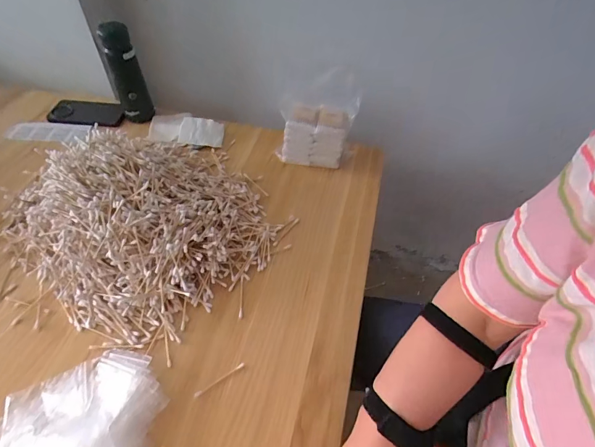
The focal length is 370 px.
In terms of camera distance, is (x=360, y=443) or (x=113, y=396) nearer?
(x=360, y=443)

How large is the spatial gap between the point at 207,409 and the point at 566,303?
38.3 cm

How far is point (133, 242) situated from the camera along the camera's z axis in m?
0.50

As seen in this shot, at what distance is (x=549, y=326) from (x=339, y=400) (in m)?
0.27

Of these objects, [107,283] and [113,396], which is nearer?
[113,396]

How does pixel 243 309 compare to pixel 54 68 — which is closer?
pixel 243 309

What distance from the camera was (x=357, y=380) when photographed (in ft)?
1.55

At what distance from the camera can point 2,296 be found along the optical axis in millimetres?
504

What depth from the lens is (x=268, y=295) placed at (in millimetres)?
519

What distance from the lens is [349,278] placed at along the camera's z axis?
1.803 feet

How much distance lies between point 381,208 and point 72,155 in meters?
0.59

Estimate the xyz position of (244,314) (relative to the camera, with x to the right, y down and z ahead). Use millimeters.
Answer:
(-74, 125, 504)

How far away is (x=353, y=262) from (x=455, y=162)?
0.952 feet

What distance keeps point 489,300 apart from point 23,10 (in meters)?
0.96

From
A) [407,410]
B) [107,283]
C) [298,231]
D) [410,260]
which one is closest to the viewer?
[407,410]

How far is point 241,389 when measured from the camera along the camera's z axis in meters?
0.45

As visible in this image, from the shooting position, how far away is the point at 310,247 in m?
0.58

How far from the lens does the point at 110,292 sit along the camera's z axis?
0.49m

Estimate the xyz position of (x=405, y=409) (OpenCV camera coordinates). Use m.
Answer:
(0.099, 0.171, 0.337)

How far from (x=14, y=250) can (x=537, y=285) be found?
65.2 centimetres

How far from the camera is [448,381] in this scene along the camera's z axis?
0.34m

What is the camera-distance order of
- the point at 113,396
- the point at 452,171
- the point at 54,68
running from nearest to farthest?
the point at 113,396 → the point at 452,171 → the point at 54,68

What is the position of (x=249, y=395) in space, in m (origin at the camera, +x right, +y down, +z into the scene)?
(-0.058, 0.210, 0.447)
